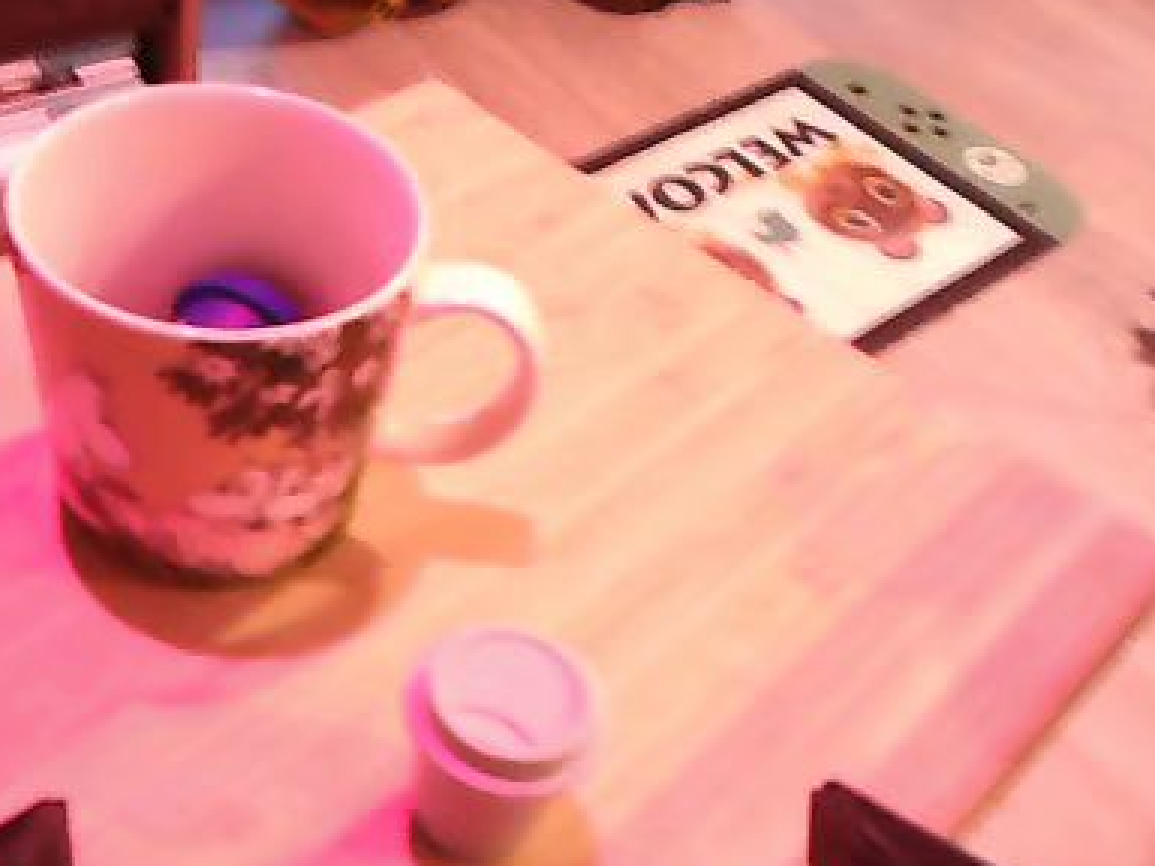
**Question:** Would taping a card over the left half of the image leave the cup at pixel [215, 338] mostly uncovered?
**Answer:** No.

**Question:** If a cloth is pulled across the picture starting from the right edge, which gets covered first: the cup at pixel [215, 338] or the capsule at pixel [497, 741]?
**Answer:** The capsule.

